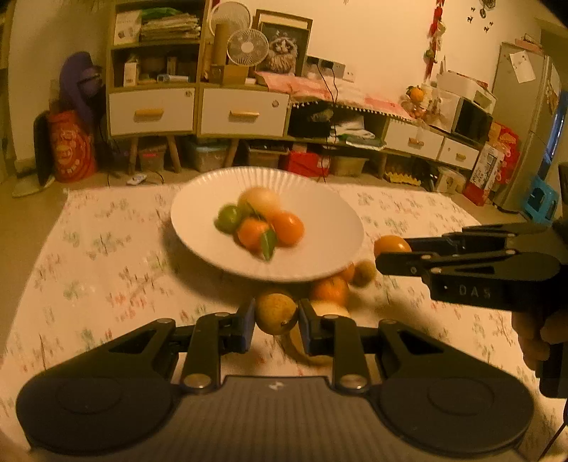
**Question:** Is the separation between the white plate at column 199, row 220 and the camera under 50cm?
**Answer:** yep

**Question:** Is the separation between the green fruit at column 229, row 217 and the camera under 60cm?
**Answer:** yep

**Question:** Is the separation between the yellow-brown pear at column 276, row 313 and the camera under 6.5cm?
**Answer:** nope

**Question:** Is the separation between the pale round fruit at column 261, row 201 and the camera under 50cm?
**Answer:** yep

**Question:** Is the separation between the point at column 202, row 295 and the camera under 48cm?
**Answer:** yep

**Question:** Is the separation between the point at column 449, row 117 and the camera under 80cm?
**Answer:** nope

